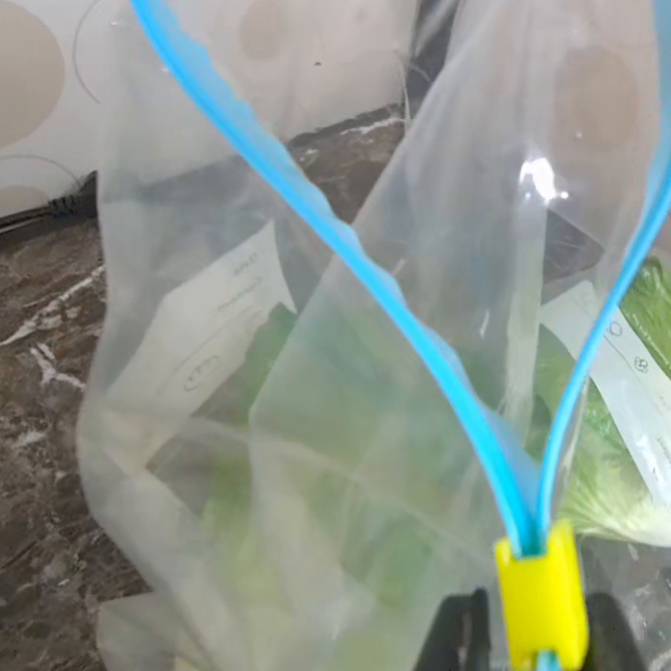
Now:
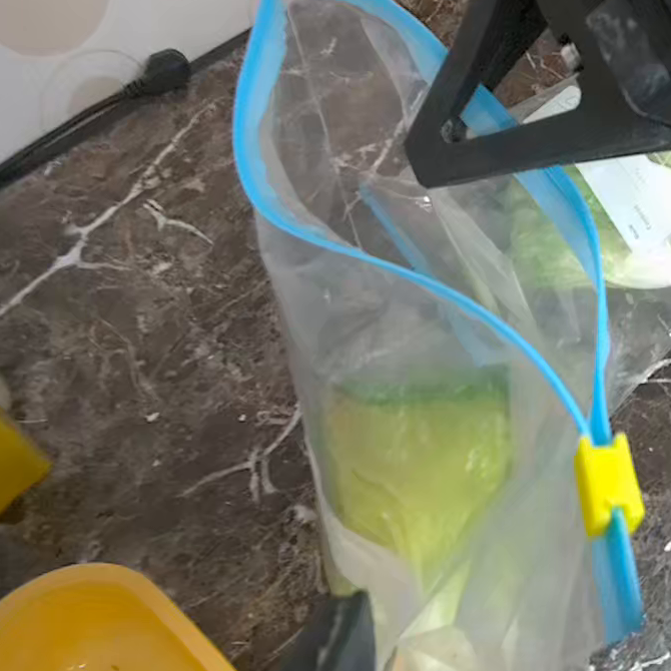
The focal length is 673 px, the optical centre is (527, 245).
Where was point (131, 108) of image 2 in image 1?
[51, 228]
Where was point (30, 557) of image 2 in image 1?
out of view
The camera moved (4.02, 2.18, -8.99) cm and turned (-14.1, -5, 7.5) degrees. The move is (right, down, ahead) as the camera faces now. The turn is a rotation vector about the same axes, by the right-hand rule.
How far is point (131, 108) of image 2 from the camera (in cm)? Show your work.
Match in image 1: (51, 228)
Lens distortion: small, but non-square pixels can throw off triangulation
Estimated depth ≈ 60.5 cm
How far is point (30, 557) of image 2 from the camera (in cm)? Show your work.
Match in image 1: out of view, so can't triangulate
Estimated depth ≈ 38.9 cm
